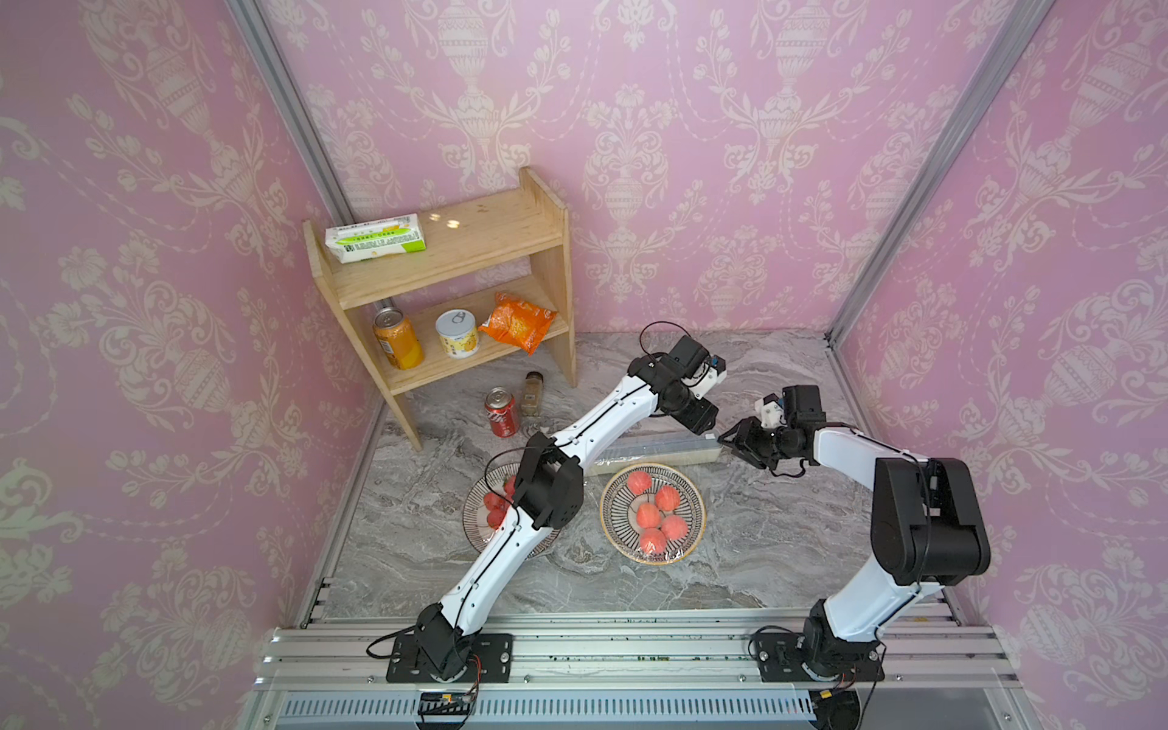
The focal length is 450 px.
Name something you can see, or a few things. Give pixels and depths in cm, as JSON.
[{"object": "aluminium base rail", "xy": [615, 671], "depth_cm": 74.3}, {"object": "green white carton box", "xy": [392, 235], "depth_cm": 72.3}, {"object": "white yellow tin can", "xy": [457, 328], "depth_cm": 87.0}, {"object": "wooden two-tier shelf", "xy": [490, 285], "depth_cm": 112.8}, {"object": "orange snack bag", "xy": [513, 320], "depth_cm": 89.0}, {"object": "orange drink can", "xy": [395, 331], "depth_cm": 79.7}]
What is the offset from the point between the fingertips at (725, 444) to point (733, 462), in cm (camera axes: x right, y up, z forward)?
2.5, -4.1, 2.6
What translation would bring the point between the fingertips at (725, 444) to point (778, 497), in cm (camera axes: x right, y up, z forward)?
10.3, -10.5, -2.6
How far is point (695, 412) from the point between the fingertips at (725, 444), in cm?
15.4
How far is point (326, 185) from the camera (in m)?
0.91
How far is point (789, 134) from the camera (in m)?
0.86
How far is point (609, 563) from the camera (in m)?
0.85
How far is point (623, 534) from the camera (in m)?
0.88
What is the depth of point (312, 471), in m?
0.87
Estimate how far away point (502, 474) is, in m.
0.94
